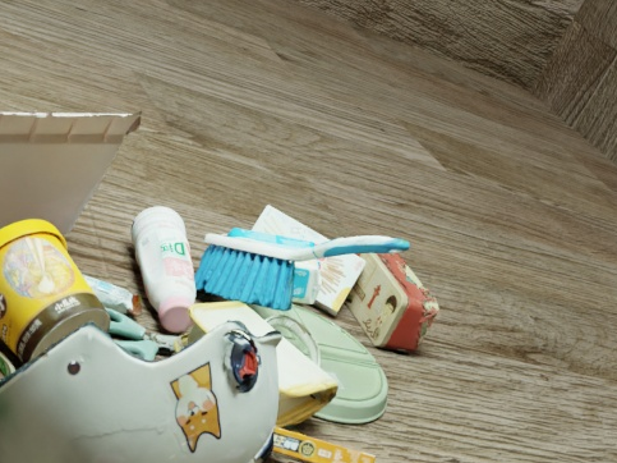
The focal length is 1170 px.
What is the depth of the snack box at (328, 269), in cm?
158.1
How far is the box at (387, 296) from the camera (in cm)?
160.9
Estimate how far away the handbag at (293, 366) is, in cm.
129.1
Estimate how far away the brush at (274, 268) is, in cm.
134.4
